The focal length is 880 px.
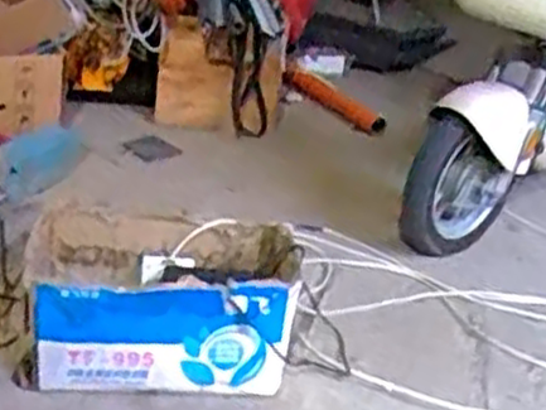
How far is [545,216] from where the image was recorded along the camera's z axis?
2.079 metres

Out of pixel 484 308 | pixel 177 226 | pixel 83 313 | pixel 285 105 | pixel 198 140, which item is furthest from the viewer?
pixel 285 105

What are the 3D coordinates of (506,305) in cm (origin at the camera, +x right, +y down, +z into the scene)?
(43.0, 18.6, 168.7)

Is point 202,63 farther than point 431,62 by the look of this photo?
No

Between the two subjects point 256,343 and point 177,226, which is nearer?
point 256,343

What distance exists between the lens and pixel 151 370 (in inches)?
49.34

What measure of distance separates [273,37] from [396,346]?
110.2 cm

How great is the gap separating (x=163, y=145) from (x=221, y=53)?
29.6 cm

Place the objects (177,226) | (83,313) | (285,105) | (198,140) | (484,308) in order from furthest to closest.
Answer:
(285,105) > (198,140) > (484,308) > (177,226) > (83,313)

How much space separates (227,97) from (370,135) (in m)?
0.430

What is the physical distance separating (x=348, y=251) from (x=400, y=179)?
0.546 metres

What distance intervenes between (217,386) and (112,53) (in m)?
1.377

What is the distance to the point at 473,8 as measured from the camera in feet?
5.679

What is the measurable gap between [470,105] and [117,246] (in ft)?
2.587

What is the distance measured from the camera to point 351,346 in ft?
4.885

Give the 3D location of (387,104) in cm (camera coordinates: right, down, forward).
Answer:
(37.0, -32.8, 289.7)

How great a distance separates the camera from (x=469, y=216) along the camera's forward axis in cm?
185.2

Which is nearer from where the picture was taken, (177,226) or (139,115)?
(177,226)

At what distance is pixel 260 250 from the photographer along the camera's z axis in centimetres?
141.9

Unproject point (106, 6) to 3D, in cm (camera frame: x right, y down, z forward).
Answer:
(-44.7, -53.4, 233.3)

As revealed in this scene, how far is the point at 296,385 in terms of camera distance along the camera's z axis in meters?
1.334

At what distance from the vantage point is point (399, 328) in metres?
1.546

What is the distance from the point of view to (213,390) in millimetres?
1285
